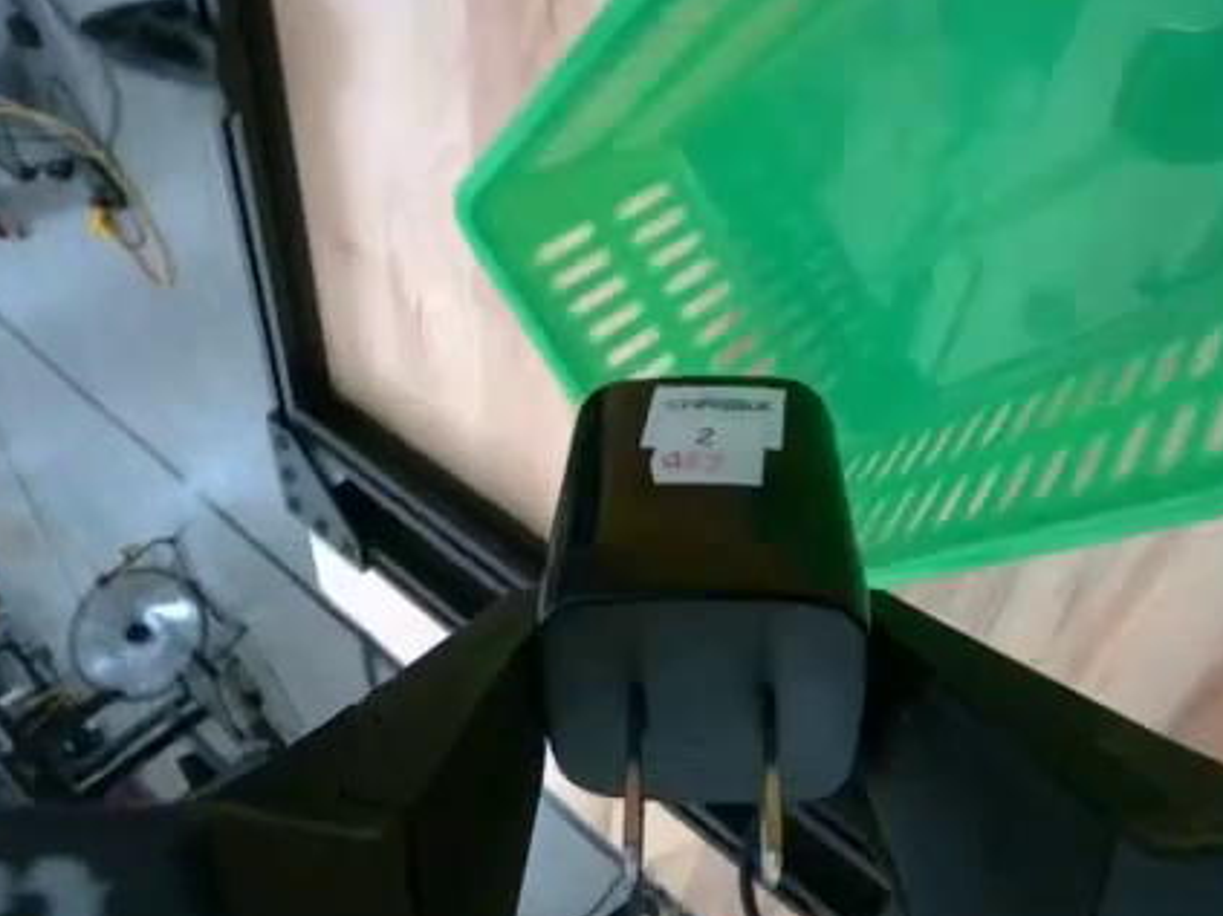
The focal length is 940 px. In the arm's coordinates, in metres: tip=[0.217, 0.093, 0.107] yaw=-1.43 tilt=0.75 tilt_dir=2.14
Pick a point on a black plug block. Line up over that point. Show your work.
Black plug block: pixel (698, 533)
Spot straight below the gripper: (706, 636)
Offset right in the picture ~ 0.002 m
Offset up in the picture ~ 0.021 m
Picture right, in the arm's axes = (cos(yaw), sin(yaw)) = (cos(-1.43), sin(-1.43)) = (0.140, -0.990)
Picture up, in the arm's axes = (-sin(yaw), cos(yaw)) = (0.990, 0.140)
Move = offset right * picture right + offset up * picture up = 0.002 * (0.140, -0.990) + 0.021 * (0.990, 0.140) = (0.021, 0.001) m
Goal = tip + move = (0.217, 0.093) + (0.021, 0.001) = (0.238, 0.094) m
Distance to move = sqrt(0.021**2 + 0.001**2) = 0.021 m
Lined up to begin with (within 0.02 m)? 0.021 >= 0.02, so no
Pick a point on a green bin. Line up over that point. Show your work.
Green bin: pixel (993, 261)
Spot straight below the gripper: (706, 636)
Offset right in the picture ~ -0.017 m, ignoring height (the point only appears right of the landing spot because of the viewpoint)
Offset up in the picture ~ 0.000 m
Picture right, in the arm's axes = (cos(yaw), sin(yaw)) = (cos(-1.43), sin(-1.43)) = (0.140, -0.990)
Picture up, in the arm's axes = (-sin(yaw), cos(yaw)) = (0.990, 0.140)
Move = offset right * picture right + offset up * picture up = -0.017 * (0.140, -0.990) + 0.000 * (0.990, 0.140) = (-0.002, 0.017) m
Goal = tip + move = (0.217, 0.093) + (-0.002, 0.017) = (0.215, 0.110) m
Distance to move = sqrt((-0.002)**2 + 0.017**2) = 0.017 m
Lined up to begin with (within 0.02 m)? 0.017 < 0.02, so yes
